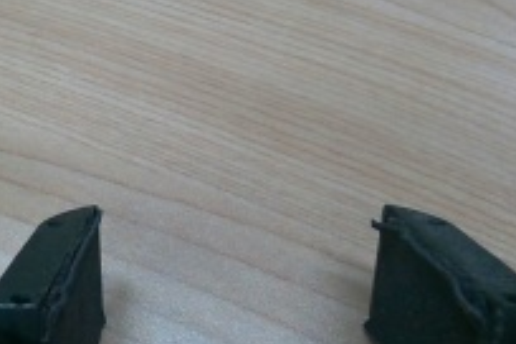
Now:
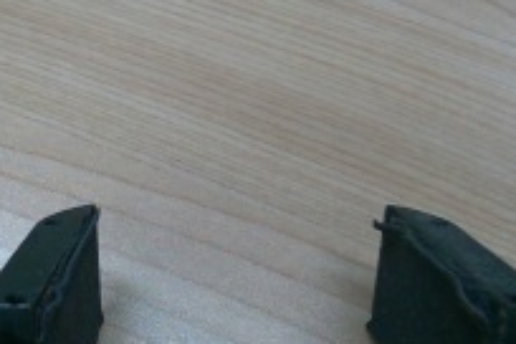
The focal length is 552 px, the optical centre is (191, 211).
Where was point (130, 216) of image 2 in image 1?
[126, 219]
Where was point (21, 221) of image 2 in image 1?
[17, 224]
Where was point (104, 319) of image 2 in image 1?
[105, 321]
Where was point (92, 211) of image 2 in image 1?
[94, 212]
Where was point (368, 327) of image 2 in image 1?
[365, 328]
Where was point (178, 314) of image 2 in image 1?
[174, 317]
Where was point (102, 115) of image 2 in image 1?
[99, 118]
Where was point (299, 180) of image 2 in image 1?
[295, 183]
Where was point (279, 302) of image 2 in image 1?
[275, 304]
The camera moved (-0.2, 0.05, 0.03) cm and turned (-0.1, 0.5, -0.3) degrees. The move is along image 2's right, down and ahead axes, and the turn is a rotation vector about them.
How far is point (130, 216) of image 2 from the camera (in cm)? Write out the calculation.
In image 1: (126, 219)
Lens distortion: small
Corrected for the turn = (126, 219) rotated by (0.1, -0.5, 0.3) degrees = (121, 218)
Parallax in x = 121 - 130 = -9 px, too small to triangulate
Depth by eye ≈ 12.2 cm
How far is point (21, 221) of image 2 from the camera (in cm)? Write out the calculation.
In image 1: (17, 224)
Lens distortion: small
Corrected for the turn = (17, 224) rotated by (0.1, -0.5, 0.3) degrees = (12, 222)
Parallax in x = 12 - 21 = -9 px, too small to triangulate
Depth by eye ≈ 12.2 cm
